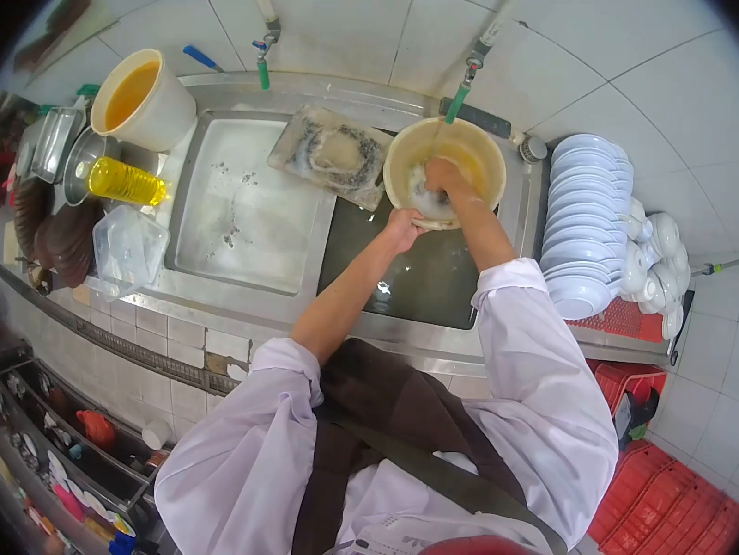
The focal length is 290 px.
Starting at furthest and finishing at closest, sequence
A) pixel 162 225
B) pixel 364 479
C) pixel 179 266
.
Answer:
pixel 179 266, pixel 162 225, pixel 364 479

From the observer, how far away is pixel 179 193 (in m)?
0.64

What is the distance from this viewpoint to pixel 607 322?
734 mm

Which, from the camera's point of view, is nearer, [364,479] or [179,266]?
[364,479]

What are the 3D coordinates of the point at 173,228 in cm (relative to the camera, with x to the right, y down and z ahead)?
(-53.8, -14.0, 63.5)

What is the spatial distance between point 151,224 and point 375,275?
635 mm

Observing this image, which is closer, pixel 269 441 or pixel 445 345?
pixel 269 441

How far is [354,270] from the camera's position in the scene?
19.17 inches

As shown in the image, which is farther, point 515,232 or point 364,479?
point 515,232

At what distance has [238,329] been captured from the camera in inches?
25.45

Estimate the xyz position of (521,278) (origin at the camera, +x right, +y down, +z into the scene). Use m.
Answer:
(0.199, 0.000, 0.334)

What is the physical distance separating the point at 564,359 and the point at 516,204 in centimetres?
58.4

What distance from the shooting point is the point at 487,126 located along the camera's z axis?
1.999 ft

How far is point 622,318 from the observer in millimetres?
746

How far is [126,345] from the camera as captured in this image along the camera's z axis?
1.50 metres

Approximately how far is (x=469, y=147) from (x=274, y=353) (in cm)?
58.9

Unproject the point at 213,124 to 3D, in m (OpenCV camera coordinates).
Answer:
(-0.464, -0.457, 0.661)

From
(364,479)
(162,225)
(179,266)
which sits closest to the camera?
(364,479)

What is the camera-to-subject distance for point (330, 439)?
9.24 inches

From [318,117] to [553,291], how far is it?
0.72 metres

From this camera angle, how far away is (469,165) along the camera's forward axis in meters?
0.64

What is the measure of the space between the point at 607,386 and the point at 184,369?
2532 millimetres

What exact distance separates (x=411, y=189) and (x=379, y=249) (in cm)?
24.4
